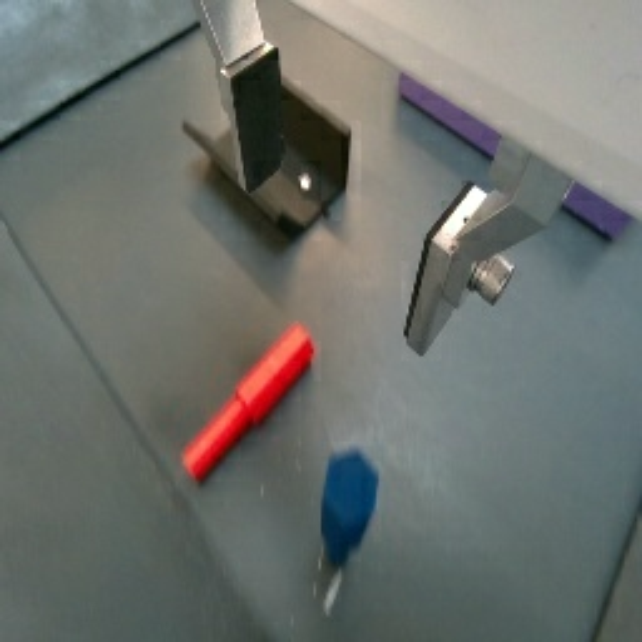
Input: Quick one: depth of the spot at pixel 189,480?
Output: 0.249 m.
Input: What is the distance between the camera and the spot at pixel 206,445?
Output: 0.242 m.
Input: Tell me the distance from the camera to the spot at pixel 377,522.
Output: 0.240 m.
Input: Which is at a greater distance from the camera, the spot at pixel 359,307 or the spot at pixel 362,565?
Output: The spot at pixel 359,307.
Input: How far into the scene is the spot at pixel 452,146, counting from the camera?
Output: 0.384 m.
Input: What depth does the camera see the spot at pixel 342,191 at?
Output: 0.355 m.
